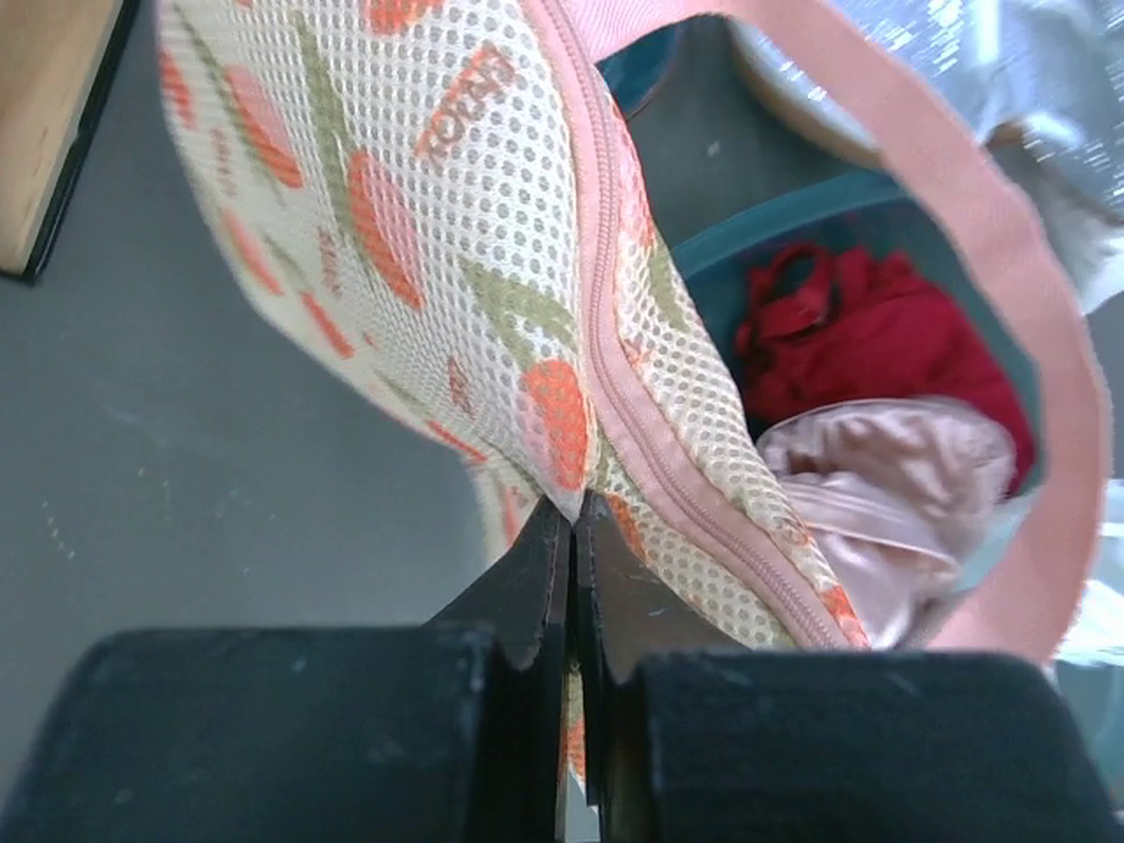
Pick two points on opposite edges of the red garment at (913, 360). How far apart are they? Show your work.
True size ≈ 14.9 cm
Opposite edges: (750, 314), (1012, 388)
Size in the image = √((1012 - 750)² + (388 - 314)²) = 272 px
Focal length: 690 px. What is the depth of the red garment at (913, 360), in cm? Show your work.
Distance = focal length · true size / size in the image = 690 · 14.9 / 272 = 37.8 cm
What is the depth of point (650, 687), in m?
0.034
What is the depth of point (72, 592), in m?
0.317
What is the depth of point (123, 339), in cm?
31.9
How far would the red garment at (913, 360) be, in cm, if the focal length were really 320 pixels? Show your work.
Distance = focal length · true size / size in the image = 320 · 14.9 / 272 = 17.5 cm
